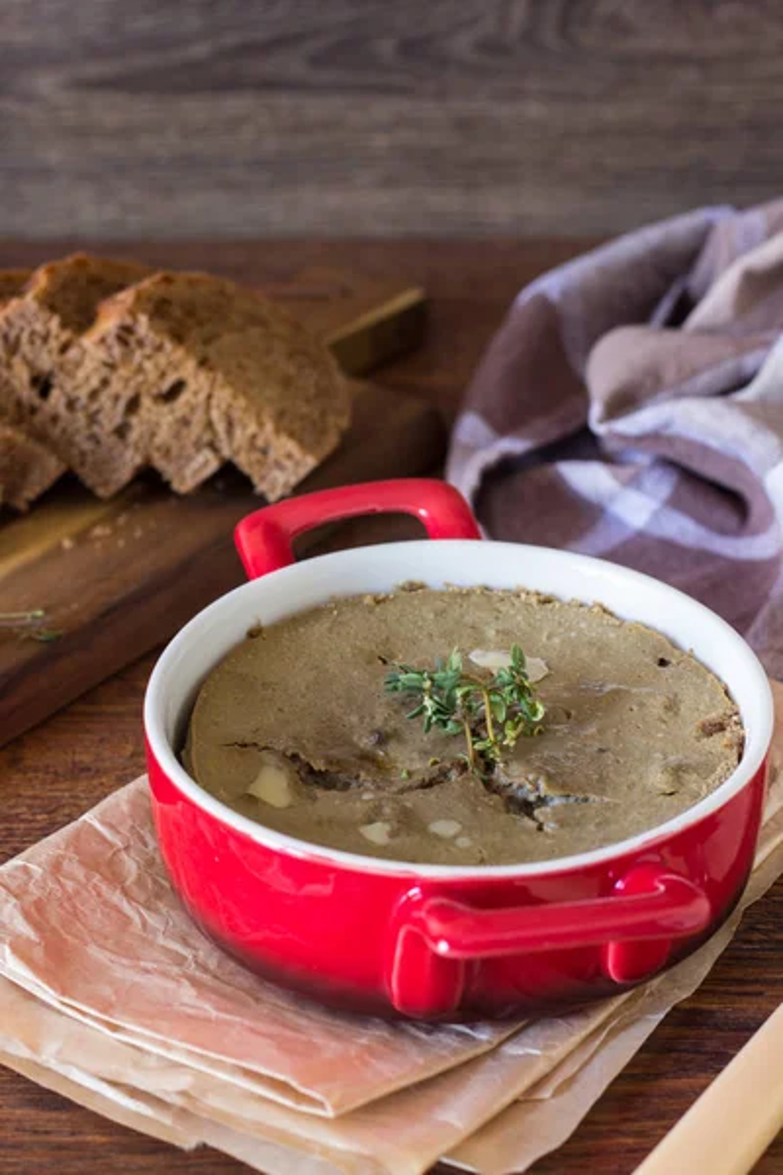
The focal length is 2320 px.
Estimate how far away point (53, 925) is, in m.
0.546
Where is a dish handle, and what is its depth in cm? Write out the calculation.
Position in the image: (539, 931)
Endpoints: (390, 958), (707, 907)
Size in the image = sqrt((707 - 390)^2 + (958 - 907)^2) = 321 px
True size: about 6.7 cm
Depth = focal length * true size / size in the image = 2320 * 6.7 / 321 = 48.4 cm
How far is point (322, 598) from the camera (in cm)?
60.4
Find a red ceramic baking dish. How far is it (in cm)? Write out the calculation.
Position in the image: (439, 903)
Endpoints: (151, 680), (721, 915)
Size in the image = sqrt((721 - 151)^2 + (915 - 680)^2) = 617 px
True size: about 13.3 cm
Depth = focal length * true size / size in the image = 2320 * 13.3 / 617 = 50.0 cm
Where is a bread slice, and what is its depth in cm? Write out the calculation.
Position in the image: (200, 386)
Endpoints: (59, 375), (349, 402)
Size in the image = sqrt((349 - 59)^2 + (402 - 375)^2) = 291 px
True size: about 9.5 cm
Depth = focal length * true size / size in the image = 2320 * 9.5 / 291 = 75.7 cm
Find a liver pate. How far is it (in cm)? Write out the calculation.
Position in the image: (419, 784)
Endpoints: (192, 729), (740, 733)
Size in the image = sqrt((740 - 192)^2 + (733 - 729)^2) = 548 px
True size: about 12.9 cm
Depth = focal length * true size / size in the image = 2320 * 12.9 / 548 = 54.6 cm
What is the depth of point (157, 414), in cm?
75.4
